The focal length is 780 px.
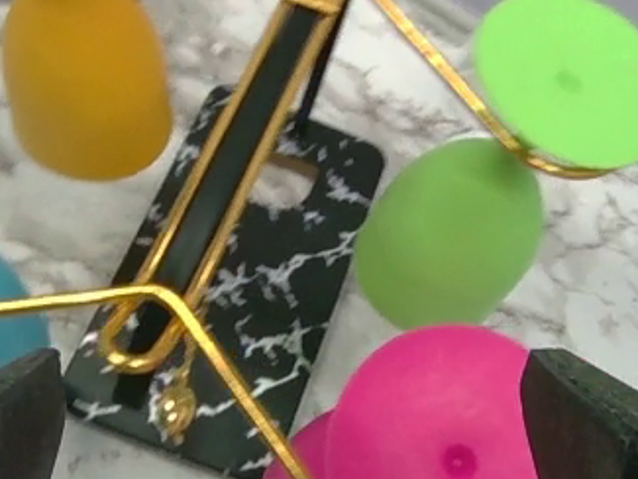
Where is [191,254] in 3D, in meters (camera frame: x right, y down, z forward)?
(-0.038, 0.005, 0.232)

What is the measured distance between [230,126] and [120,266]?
0.27 meters

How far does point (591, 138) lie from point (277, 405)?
0.28m

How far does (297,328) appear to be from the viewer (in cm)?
50.4

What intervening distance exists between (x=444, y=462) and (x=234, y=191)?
4.07 inches

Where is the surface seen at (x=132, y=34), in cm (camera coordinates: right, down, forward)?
(-8.6, -9.4, 35.8)

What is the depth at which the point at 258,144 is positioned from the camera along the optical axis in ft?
0.83

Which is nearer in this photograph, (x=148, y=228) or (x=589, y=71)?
(x=589, y=71)

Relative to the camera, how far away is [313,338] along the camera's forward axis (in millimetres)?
504

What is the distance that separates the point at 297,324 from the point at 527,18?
0.28 metres

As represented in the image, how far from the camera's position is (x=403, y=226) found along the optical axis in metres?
0.35

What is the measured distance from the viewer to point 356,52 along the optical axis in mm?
641

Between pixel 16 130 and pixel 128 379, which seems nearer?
pixel 128 379

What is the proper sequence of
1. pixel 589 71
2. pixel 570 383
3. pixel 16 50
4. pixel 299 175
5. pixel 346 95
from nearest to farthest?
pixel 570 383 → pixel 589 71 → pixel 16 50 → pixel 299 175 → pixel 346 95

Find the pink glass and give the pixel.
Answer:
(454, 460)

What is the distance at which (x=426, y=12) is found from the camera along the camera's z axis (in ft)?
2.23

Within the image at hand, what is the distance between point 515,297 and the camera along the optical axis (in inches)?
22.47

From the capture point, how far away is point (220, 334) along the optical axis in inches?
19.38
